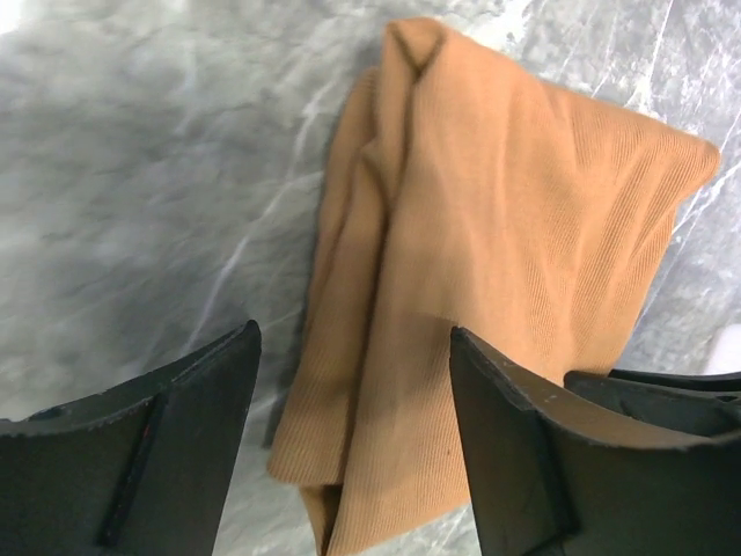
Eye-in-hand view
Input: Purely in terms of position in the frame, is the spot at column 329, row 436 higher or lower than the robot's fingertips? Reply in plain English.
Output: In the frame, the spot at column 329, row 436 appears lower than the robot's fingertips.
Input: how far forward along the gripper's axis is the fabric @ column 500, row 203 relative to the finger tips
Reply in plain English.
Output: Depth-wise, along the approach, the fabric lies in front of the fingers by 1.9 in.
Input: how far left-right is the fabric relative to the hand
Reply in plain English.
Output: The sideways correction needed to align the end effector with the fabric is 2.1 in right.
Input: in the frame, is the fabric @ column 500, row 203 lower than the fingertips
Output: No.
